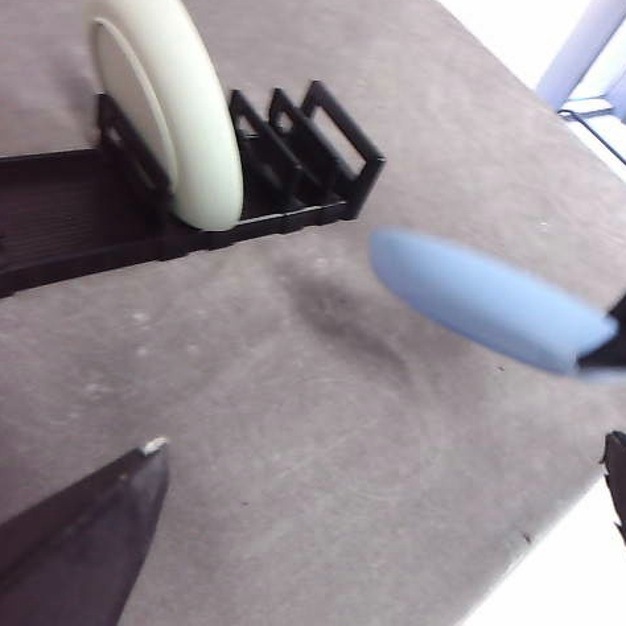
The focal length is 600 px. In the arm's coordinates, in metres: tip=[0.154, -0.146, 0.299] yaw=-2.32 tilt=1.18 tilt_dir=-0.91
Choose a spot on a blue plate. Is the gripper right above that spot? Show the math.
Blue plate: pixel (484, 303)
Where the gripper would land: below the picture
Error right in the picture ≈ 0.121 m
Error up in the picture ≈ 0.221 m
Picture right, in the arm's axes = (cos(yaw), sin(yaw)) = (cos(-2.32), sin(-2.32)) = (-0.681, -0.732)
Picture up, in the arm's axes = (-sin(yaw), cos(yaw)) = (0.732, -0.681)
Move = error right * picture right + error up * picture up = 0.121 * (-0.681, -0.732) + 0.221 * (0.732, -0.681) = (0.079, -0.239) m
Goal = tip + move = (0.154, -0.146) + (0.079, -0.239) = (0.233, -0.385) m
Distance to move = sqrt(0.079^2 + (-0.239)^2) = 0.252 m
Lined up (within 0.02 m)? 0.252 >= 0.02, so no
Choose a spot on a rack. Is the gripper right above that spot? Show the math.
Rack: pixel (62, 217)
Where the gripper would land: below the picture
Error right in the picture ≈ -0.171 m
Error up in the picture ≈ 0.311 m
Picture right, in the arm's axes = (cos(yaw), sin(yaw)) = (cos(-2.32), sin(-2.32)) = (-0.681, -0.732)
Picture up, in the arm's axes = (-sin(yaw), cos(yaw)) = (0.732, -0.681)
Move = error right * picture right + error up * picture up = -0.171 * (-0.681, -0.732) + 0.311 * (0.732, -0.681) = (0.344, -0.087) m
Goal = tip + move = (0.154, -0.146) + (0.344, -0.087) = (0.498, -0.233) m
Distance to move = sqrt(0.344^2 + (-0.087)^2) = 0.355 m
Lined up (within 0.02 m)? 0.355 >= 0.02, so no
